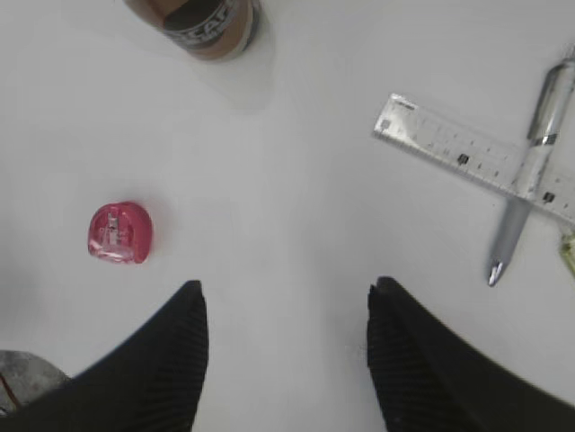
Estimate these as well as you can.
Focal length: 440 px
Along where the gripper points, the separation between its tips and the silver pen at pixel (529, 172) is 13.1 centimetres.
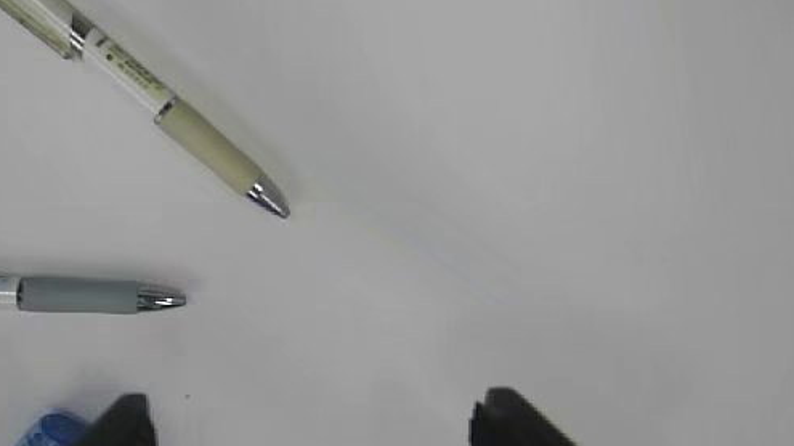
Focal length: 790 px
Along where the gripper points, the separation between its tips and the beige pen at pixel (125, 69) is 16.2 centimetres.
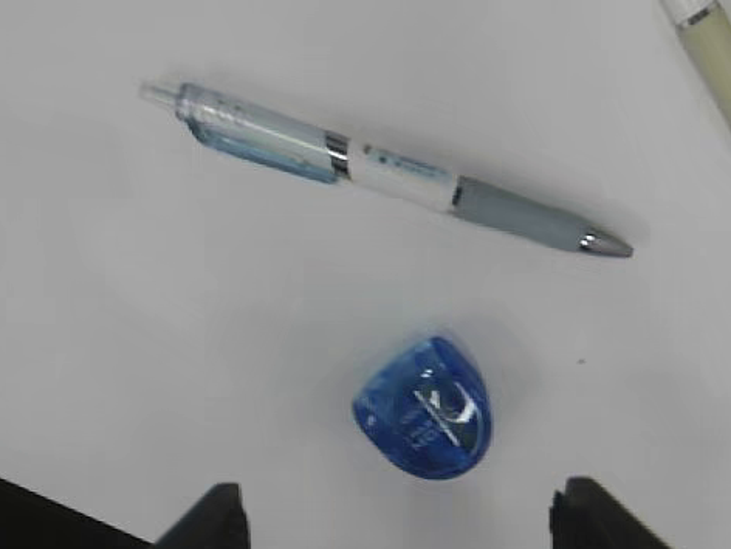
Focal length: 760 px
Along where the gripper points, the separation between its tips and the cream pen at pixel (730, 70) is 11.7 centimetres.
